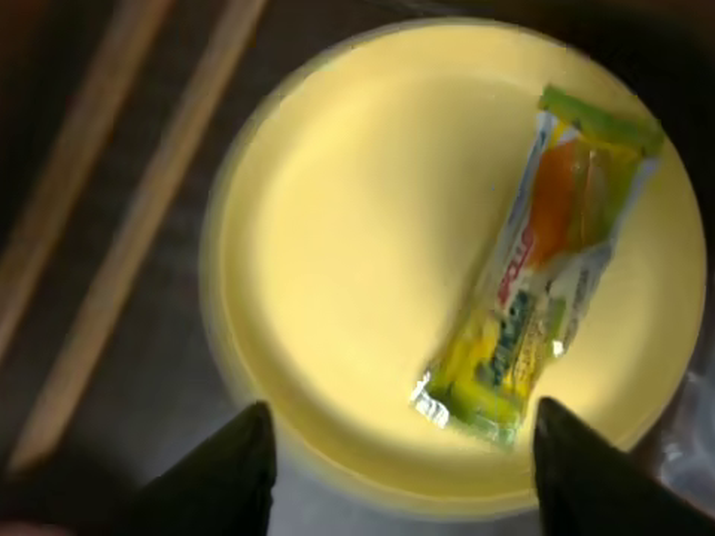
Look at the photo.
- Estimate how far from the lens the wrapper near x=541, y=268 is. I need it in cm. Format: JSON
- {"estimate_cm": 18.9}
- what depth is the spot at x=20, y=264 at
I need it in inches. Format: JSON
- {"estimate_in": 9.4}
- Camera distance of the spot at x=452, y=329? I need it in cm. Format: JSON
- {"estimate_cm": 20.3}
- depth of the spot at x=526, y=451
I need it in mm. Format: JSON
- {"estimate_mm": 188}
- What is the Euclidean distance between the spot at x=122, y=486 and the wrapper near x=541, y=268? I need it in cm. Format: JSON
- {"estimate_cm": 20.6}
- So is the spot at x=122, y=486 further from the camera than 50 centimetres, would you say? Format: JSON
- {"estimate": false}
